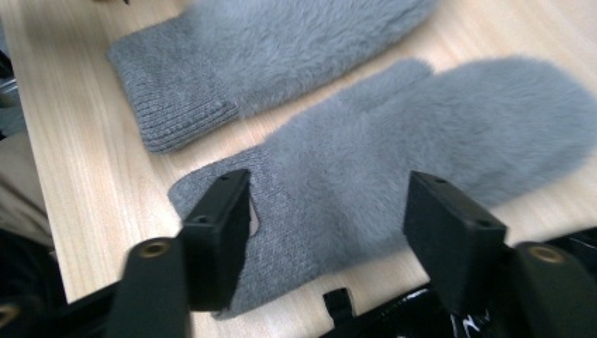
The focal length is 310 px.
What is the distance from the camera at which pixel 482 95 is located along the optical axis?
162 millimetres

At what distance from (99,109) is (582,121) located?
0.977 ft

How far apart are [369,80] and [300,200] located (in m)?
0.087

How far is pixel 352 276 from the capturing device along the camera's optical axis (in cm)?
17.0

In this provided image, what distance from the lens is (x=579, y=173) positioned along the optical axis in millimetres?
171

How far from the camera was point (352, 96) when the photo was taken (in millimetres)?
180

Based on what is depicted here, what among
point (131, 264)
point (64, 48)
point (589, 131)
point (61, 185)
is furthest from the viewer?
point (64, 48)

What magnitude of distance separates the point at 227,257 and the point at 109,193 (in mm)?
170

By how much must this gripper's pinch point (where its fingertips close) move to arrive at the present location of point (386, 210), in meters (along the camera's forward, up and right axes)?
(0.038, -0.014, 0.034)

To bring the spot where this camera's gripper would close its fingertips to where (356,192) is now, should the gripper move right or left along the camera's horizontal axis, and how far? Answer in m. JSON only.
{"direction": "right", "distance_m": 0.021}

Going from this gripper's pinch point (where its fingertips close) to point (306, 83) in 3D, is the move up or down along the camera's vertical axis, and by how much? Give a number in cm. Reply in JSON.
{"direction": "up", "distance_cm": 6.1}

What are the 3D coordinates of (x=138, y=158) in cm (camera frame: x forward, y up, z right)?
(20.8, 0.7, -10.9)

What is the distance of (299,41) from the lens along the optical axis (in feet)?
0.622

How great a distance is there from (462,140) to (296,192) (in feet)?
0.294

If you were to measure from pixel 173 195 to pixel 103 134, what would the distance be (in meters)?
0.097

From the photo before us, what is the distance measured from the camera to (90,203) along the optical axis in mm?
203

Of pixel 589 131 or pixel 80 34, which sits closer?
pixel 589 131

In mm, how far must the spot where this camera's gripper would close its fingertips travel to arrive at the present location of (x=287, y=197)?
50

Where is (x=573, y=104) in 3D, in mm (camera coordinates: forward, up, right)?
(154, 33, 140)

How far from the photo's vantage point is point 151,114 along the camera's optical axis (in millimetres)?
179

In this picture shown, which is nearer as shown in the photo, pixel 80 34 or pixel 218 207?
pixel 218 207

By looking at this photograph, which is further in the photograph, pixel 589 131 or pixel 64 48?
pixel 64 48

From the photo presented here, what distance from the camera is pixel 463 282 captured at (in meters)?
0.071

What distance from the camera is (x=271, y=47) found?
189 millimetres

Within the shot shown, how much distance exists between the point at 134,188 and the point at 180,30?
0.354 feet

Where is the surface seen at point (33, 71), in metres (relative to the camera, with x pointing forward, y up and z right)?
(0.241, 0.078, -0.210)

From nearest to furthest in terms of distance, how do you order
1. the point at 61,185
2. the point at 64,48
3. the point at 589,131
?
the point at 589,131 < the point at 61,185 < the point at 64,48
